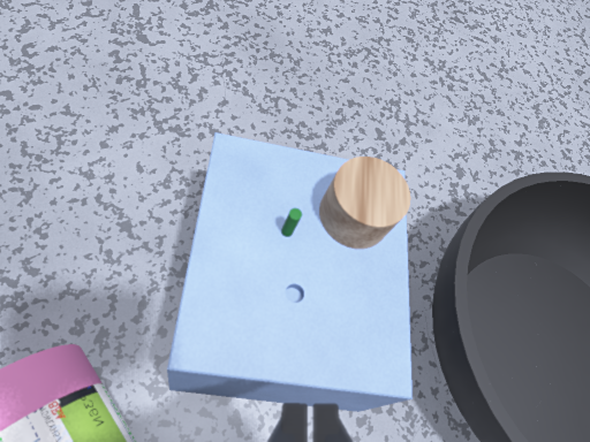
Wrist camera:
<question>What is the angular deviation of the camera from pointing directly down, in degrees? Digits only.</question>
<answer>29</answer>
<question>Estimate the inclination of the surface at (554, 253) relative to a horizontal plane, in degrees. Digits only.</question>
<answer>46</answer>
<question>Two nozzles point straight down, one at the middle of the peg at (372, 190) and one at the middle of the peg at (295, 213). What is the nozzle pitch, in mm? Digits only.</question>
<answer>27</answer>
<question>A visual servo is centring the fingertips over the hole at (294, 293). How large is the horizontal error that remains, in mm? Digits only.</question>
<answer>40</answer>
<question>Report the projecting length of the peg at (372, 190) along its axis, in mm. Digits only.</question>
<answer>19</answer>
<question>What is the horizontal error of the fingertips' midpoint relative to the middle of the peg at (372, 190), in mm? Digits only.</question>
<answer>76</answer>
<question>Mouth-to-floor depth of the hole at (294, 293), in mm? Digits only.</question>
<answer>4</answer>
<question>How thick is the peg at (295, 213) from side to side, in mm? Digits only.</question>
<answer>4</answer>
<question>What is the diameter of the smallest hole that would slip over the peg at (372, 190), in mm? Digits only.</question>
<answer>27</answer>
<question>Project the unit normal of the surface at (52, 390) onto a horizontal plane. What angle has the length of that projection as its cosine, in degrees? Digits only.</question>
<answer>57</answer>
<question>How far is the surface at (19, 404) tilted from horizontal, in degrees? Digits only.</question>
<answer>12</answer>
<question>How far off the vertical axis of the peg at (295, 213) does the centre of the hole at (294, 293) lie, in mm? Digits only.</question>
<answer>22</answer>
